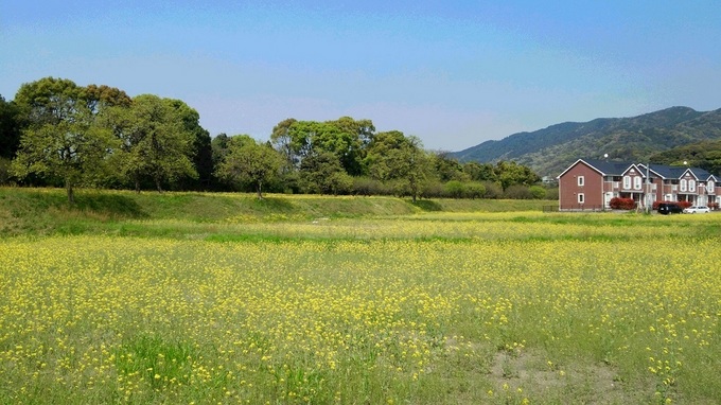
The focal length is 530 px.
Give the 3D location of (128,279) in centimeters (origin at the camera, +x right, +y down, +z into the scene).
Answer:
(-626, 208, 1444)

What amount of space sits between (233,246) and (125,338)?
15.5 metres

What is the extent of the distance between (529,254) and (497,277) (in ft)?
20.0

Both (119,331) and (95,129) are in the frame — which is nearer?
(119,331)

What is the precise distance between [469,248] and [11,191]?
30.3 meters

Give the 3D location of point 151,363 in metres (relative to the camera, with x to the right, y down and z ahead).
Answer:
(-2.93, 2.25, 7.46)

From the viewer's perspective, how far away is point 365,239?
90.2 ft

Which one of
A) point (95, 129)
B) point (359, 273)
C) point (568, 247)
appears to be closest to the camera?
point (359, 273)

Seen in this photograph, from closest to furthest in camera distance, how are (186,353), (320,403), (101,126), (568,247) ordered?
(320,403) → (186,353) → (568,247) → (101,126)

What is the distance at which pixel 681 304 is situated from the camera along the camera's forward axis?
11.2 m

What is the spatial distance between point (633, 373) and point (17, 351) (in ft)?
30.2

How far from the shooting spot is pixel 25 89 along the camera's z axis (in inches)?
2272

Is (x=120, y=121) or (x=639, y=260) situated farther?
(x=120, y=121)

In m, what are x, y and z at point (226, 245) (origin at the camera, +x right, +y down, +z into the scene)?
(-6.21, 1.99, 24.72)

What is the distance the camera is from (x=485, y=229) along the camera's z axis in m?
33.0

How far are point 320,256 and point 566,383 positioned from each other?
46.8 ft

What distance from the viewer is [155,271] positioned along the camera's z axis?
1630 cm

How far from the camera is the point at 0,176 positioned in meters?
42.4

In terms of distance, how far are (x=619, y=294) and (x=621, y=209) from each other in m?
65.4

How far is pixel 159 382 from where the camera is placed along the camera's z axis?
6984 mm

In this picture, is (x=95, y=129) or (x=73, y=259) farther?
(x=95, y=129)

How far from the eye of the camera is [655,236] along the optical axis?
92.3 ft

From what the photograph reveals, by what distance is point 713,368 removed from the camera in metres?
7.37
